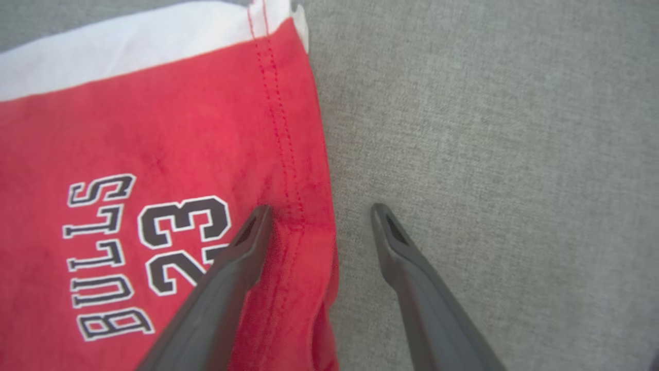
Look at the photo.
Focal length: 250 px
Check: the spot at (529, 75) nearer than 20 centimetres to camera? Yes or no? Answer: Yes
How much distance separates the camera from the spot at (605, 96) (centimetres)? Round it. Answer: 9 centimetres
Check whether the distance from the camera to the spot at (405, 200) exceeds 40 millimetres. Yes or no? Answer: Yes
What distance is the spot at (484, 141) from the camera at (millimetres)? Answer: 92 millimetres
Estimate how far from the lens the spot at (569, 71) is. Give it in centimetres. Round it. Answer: 9 centimetres
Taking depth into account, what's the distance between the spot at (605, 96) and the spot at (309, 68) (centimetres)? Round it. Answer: 11 centimetres
